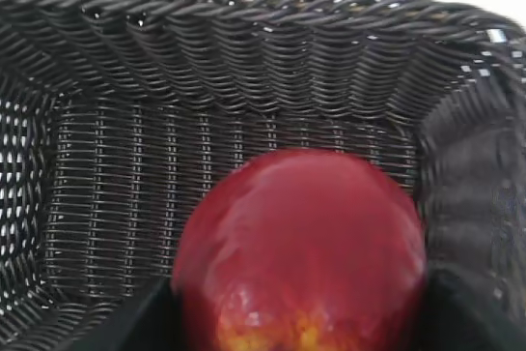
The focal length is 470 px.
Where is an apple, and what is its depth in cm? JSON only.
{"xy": [300, 291], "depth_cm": 9.4}
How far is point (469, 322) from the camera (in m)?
0.095
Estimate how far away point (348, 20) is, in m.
0.199
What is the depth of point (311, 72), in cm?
23.6
